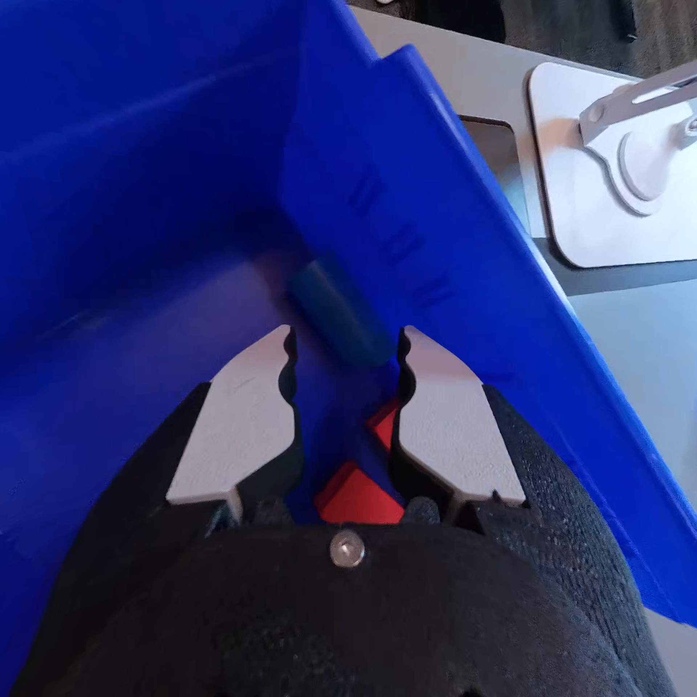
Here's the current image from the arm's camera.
| camera-to-point at (419, 388) distance | 0.090 metres |
| the point at (14, 497) camera range | 0.122 metres |
| the point at (286, 669) distance from lens | 0.038 metres |
| the point at (4, 208) camera distance | 0.076 metres |
| depth reading for the point at (228, 236) | 0.155 metres |
